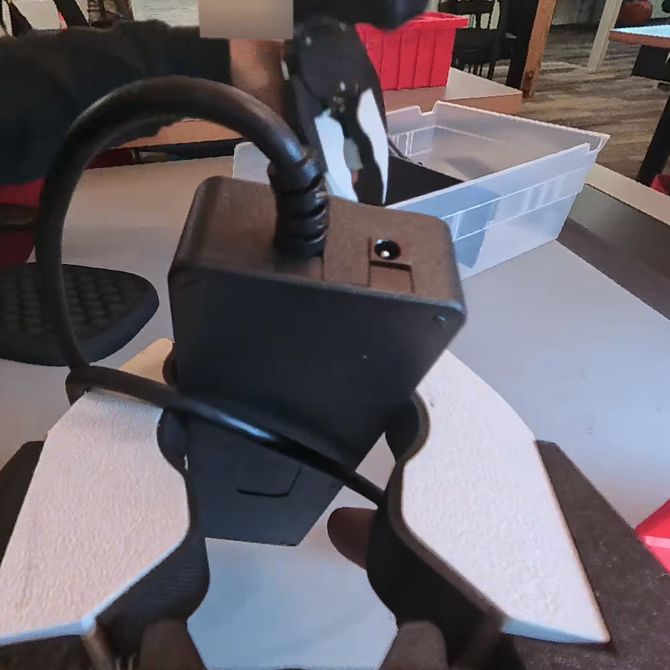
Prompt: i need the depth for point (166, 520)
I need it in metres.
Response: 0.071 metres.

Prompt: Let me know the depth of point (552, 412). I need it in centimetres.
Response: 33.2 centimetres.

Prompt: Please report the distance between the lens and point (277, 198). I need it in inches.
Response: 2.8 inches.

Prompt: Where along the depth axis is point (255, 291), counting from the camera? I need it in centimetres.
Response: 7.3 centimetres.

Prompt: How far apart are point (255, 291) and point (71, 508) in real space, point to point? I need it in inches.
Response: 1.8 inches.

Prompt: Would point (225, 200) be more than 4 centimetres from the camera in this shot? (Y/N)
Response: Y.

